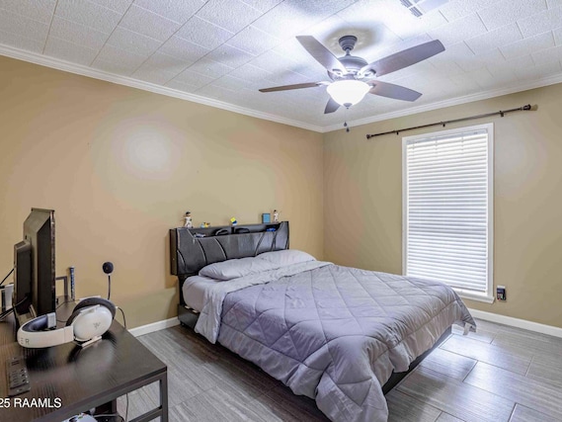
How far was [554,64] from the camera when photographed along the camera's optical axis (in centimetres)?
274

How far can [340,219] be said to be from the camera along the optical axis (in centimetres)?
494

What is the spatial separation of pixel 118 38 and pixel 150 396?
2613 mm

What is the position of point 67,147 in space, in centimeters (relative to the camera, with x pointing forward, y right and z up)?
(283, -188, 56)

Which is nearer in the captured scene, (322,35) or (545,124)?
(322,35)

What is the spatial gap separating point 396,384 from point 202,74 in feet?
10.1

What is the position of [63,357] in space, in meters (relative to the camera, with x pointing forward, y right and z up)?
(1.27, -0.86, -0.58)

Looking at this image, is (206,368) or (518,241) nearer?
(206,368)

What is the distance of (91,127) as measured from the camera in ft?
9.70

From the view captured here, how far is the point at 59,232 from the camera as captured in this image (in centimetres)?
280

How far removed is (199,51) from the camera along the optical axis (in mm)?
2586

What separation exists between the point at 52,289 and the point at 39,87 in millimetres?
2271

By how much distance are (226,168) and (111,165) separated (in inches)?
51.0

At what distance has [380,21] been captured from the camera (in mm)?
2111

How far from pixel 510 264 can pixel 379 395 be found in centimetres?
262

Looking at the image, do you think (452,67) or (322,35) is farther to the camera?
(452,67)

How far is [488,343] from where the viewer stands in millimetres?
2953

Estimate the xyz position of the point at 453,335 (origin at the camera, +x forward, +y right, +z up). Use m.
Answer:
(3.16, 1.77, -1.27)

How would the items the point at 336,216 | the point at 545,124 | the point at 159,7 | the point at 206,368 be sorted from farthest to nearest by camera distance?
the point at 336,216 > the point at 545,124 > the point at 206,368 > the point at 159,7

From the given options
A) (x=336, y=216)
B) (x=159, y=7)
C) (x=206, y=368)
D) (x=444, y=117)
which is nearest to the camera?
(x=159, y=7)

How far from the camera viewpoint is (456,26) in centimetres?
218

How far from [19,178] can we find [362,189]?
3.89 metres

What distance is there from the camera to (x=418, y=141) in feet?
13.3
